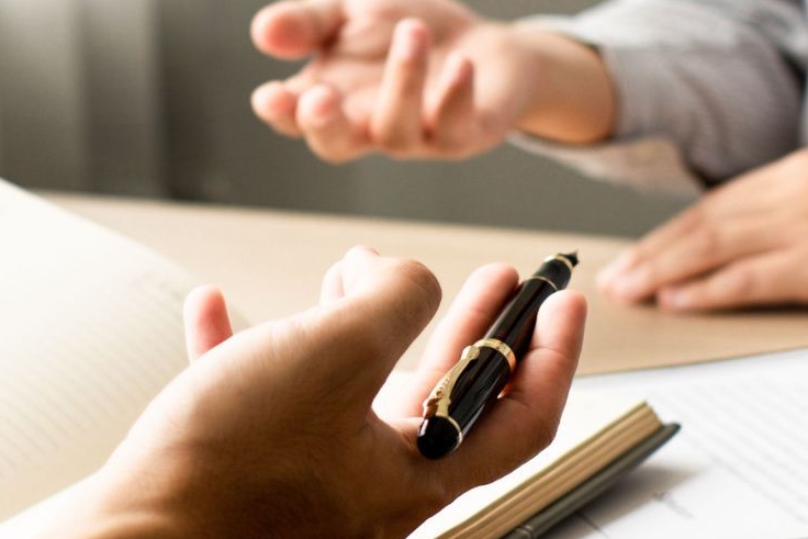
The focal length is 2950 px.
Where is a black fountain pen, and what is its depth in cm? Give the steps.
Pixel: (489, 363)
Opposite edges: (423, 453), (569, 254)
Size in pixels = √((569 − 423)² + (453 − 254)²) = 247 px
True size ≈ 7.2 cm
Distance = focal length × true size / size in pixels = 2950 × 7.2 / 247 = 86.0 cm
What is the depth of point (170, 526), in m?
0.821
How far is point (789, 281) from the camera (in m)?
1.128
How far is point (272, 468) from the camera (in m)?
0.830
